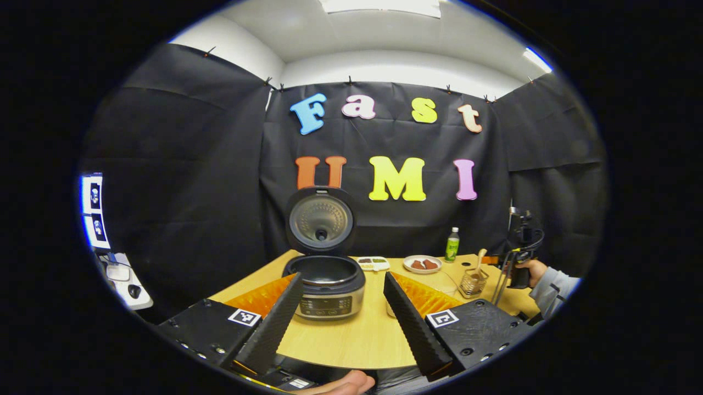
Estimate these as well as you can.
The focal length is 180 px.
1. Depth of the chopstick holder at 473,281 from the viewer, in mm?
roughly 384 mm
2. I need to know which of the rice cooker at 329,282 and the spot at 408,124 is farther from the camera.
the spot at 408,124
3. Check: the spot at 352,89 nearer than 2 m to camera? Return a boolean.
true
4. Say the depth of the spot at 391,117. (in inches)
roughly 38.8 in
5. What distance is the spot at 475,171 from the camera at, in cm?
roughly 87.8 cm
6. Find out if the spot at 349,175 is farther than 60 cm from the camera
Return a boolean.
true
